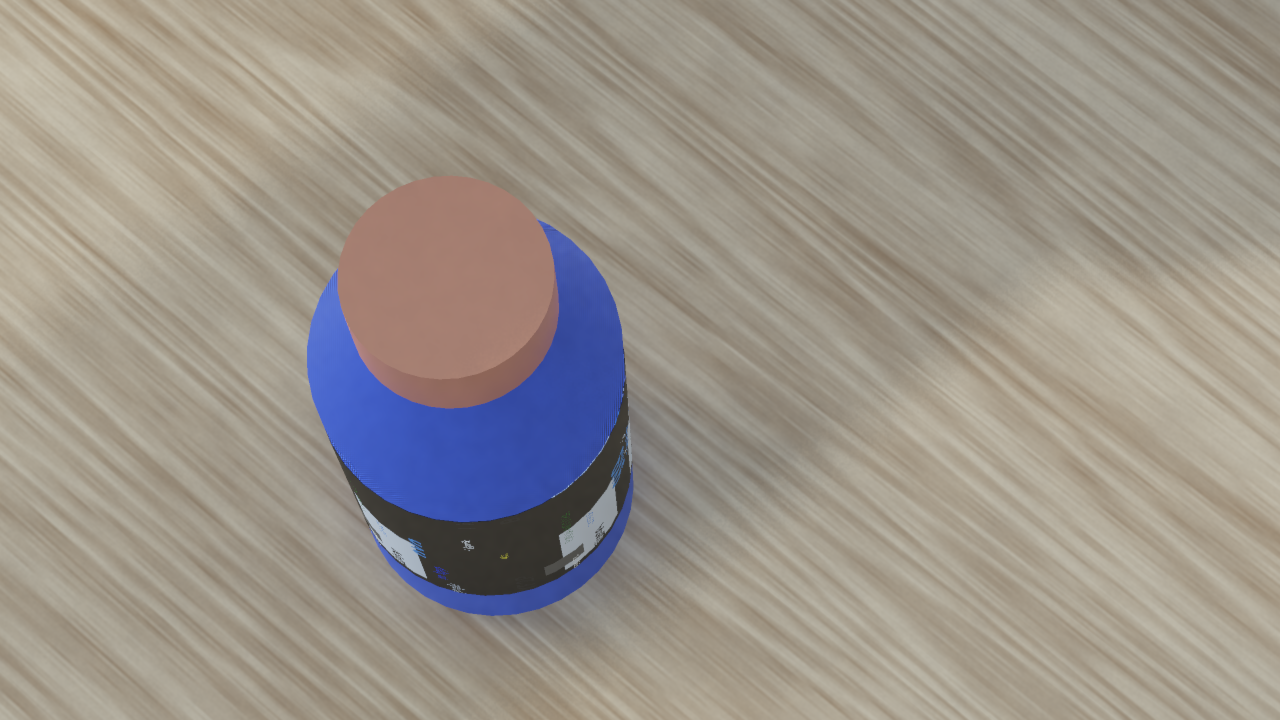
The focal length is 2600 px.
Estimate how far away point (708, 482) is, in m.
0.455
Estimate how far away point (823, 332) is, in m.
0.463
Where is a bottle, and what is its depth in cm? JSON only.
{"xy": [475, 396], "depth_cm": 36.2}
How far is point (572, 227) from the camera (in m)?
0.471
